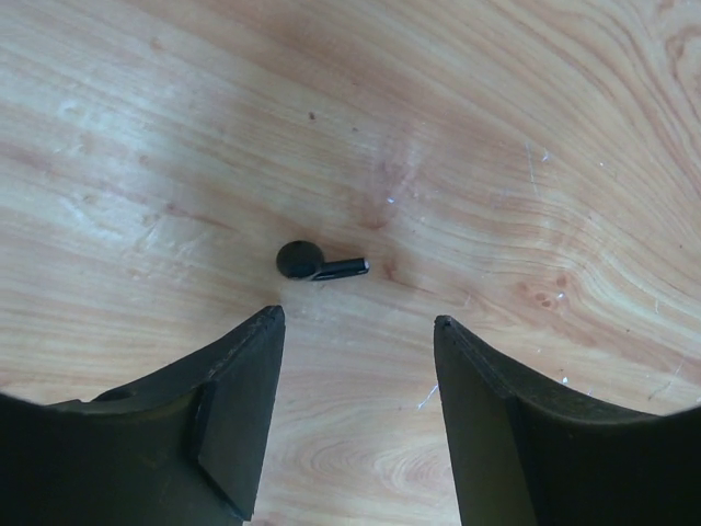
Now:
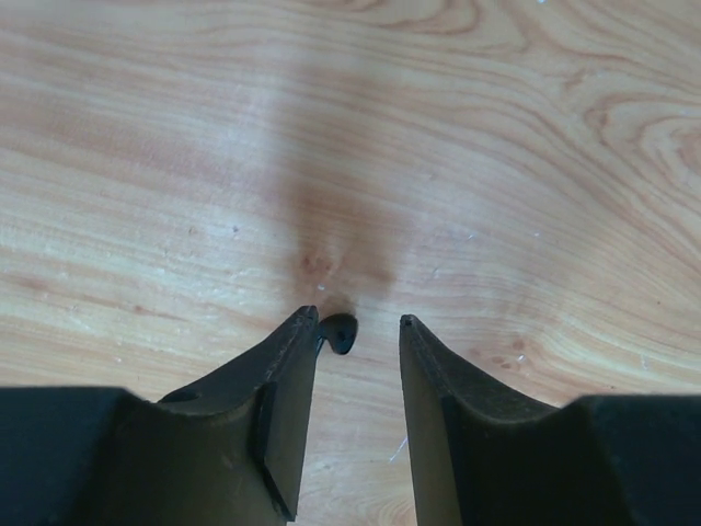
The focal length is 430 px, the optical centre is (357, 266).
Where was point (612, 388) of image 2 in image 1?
[627, 331]
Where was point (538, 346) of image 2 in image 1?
[577, 284]
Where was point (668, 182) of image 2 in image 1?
out of view
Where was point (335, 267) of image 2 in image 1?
[410, 177]
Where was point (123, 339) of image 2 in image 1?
[143, 247]
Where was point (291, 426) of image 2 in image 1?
on the gripper
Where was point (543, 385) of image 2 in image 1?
[573, 325]
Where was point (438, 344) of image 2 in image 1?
on the gripper
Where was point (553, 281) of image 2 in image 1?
[604, 215]
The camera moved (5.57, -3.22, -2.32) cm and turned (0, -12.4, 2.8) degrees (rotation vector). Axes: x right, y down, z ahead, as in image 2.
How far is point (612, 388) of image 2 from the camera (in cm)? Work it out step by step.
In image 1: (627, 331)
Lens distortion: small
Corrected for the turn = (627, 331) rotated by (0, 12.4, -2.8) degrees = (784, 325)
Disparity in x = 784 − 612 = 172 px
Pixels from centre = 784 − 357 = 427 px
Depth = (focal length × move right − pixels from centre × move ahead) ÷ disparity = (430 × 5.57 − 427 × (-2.32)) ÷ 172 = (2395.1 − (-990.64)) ÷ 172 = 3385.74 ÷ 172 = 19.7 cm
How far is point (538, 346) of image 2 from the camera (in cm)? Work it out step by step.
In image 1: (577, 284)
Lens distortion: small
Corrected for the turn = (577, 284) rotated by (0, 12.4, -2.8) degrees = (712, 272)
Disparity in x = 712 − 538 = 174 px
Pixels from centre = 712 − 357 = 355 px
Depth = (focal length × move right − pixels from centre × move ahead) ÷ disparity = (430 × 5.57 − 355 × (-2.32)) ÷ 174 = (2395.1 − (-823.6)) ÷ 174 = 3218.7 ÷ 174 = 18.5 cm
